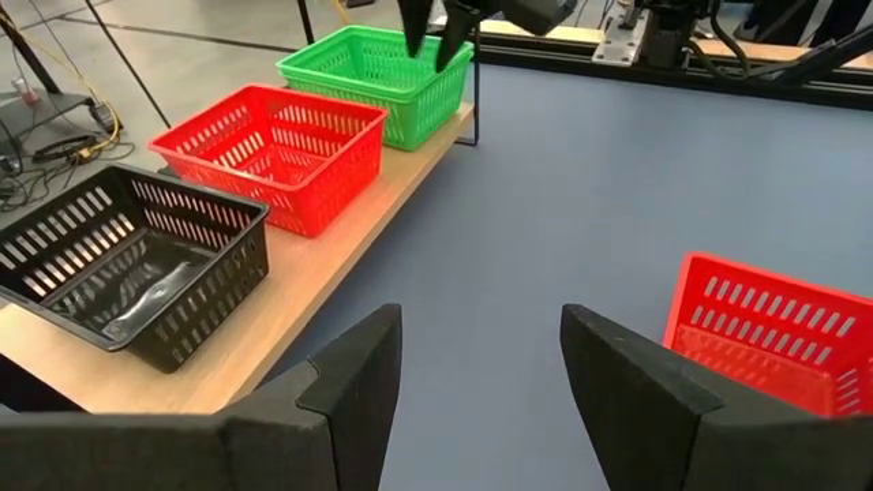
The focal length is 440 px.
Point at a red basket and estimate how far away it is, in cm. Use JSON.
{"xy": [273, 150], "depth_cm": 41.5}
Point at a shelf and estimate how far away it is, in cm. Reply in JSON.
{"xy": [328, 273], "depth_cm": 30.2}
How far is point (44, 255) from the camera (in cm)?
28.7
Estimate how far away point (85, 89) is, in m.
2.659
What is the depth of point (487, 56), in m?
0.644
